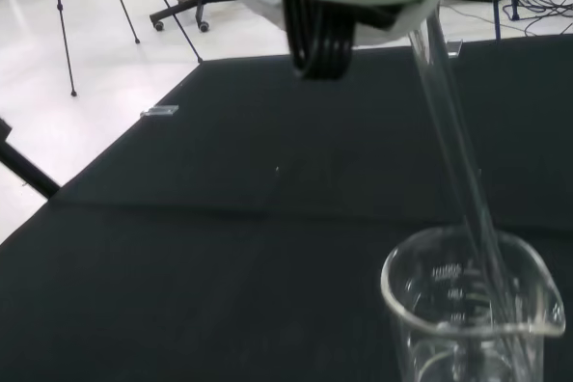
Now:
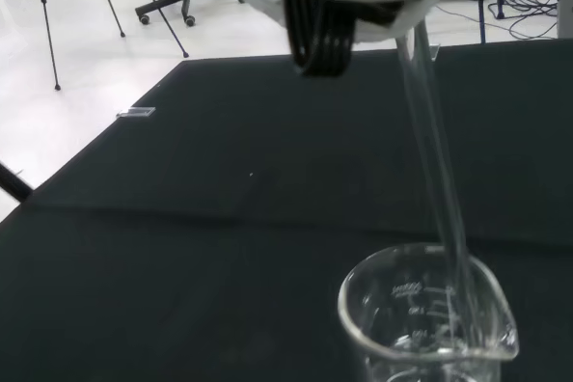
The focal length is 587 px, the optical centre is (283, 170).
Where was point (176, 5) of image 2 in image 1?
[189, 11]
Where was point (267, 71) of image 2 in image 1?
[289, 69]
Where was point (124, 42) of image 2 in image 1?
[139, 49]
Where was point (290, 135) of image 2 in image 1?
[315, 130]
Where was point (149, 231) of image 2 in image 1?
[177, 225]
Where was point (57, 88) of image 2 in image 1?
[73, 94]
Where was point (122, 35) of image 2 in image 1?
[137, 41]
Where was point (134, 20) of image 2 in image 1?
[149, 27]
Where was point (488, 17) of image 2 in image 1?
[503, 19]
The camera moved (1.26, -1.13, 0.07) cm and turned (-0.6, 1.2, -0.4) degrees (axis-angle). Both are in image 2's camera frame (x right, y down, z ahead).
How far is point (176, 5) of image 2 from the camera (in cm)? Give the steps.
In image 1: (189, 11)
Lens distortion: small
With the camera's turn undone = (189, 11) rotated by (0.6, -1.2, 0.4) degrees = (177, 3)
Disparity in y = 3 − 5 = -2 px, too small to triangulate
Depth by eye ≈ 368.2 cm
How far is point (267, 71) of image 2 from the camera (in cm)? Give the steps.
In image 1: (289, 69)
Lens distortion: small
With the camera's turn undone = (289, 69) rotated by (0.6, -1.2, 0.4) degrees = (277, 63)
Disparity in x = 277 − 267 = 10 px
Pixels from centre = 277 − 283 = -6 px
Depth = (focal length × move right − pixels from centre × move ahead) ÷ disparity = (587 × 1.26 − (-6) × 0.07) ÷ 10 = (739.62 − (-0.42)) ÷ 10 = 740.04 ÷ 10 = 74.0 cm
